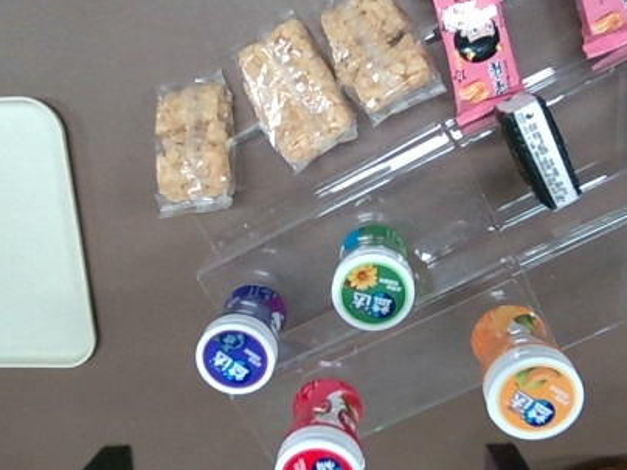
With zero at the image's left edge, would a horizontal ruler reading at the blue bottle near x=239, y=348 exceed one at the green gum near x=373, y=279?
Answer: No.
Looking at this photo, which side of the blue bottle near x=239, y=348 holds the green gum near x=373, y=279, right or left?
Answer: Right.
